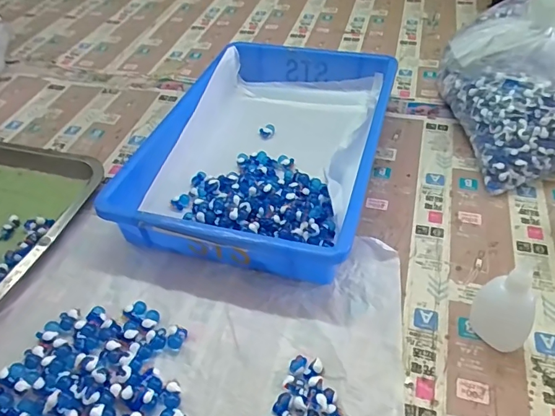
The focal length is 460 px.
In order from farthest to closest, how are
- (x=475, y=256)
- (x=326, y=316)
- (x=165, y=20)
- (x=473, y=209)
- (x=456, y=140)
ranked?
(x=165, y=20), (x=456, y=140), (x=473, y=209), (x=475, y=256), (x=326, y=316)

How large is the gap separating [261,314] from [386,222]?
16.9 centimetres

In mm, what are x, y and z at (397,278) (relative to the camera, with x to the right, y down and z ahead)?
(112, 65, 427)

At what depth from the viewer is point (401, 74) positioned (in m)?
0.700

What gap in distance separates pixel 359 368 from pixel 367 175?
182mm

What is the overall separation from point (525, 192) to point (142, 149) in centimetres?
42.0

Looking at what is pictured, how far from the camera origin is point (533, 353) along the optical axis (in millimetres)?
368

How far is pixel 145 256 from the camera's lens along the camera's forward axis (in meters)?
0.463

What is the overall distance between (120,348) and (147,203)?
0.169 meters

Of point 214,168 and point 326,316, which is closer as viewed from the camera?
point 326,316

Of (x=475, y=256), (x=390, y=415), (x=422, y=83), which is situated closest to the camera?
(x=390, y=415)

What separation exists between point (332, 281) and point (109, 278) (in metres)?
0.215

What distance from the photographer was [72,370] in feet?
1.201

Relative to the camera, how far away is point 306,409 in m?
0.338

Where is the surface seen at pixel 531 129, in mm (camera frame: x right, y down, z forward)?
(269, -83, 485)

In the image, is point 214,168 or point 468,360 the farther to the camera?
point 214,168

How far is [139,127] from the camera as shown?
0.635 metres

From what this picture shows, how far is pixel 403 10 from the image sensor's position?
0.869m

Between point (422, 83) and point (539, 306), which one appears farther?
point (422, 83)

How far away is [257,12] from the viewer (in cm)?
88.9

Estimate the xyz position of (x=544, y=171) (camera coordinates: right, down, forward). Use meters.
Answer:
(0.288, -0.040, 0.494)

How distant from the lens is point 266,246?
0.388 m

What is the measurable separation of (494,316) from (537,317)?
0.066 meters
